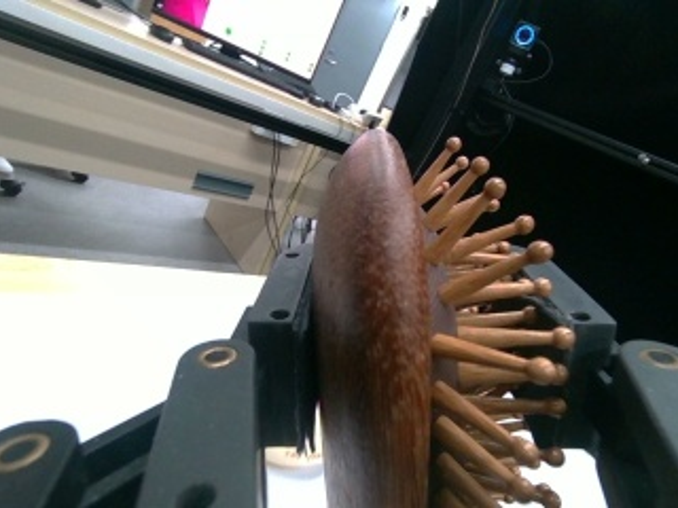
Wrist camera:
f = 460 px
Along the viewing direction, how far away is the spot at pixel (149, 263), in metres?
Its depth is about 1.720 m.
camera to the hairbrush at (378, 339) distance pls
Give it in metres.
I'd estimate 0.068 m.
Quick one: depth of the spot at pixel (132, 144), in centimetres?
Depth: 139.2 cm.
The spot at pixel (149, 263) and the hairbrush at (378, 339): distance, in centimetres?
179.4 cm or so.
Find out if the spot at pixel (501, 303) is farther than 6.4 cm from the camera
yes
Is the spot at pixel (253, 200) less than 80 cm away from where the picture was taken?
no
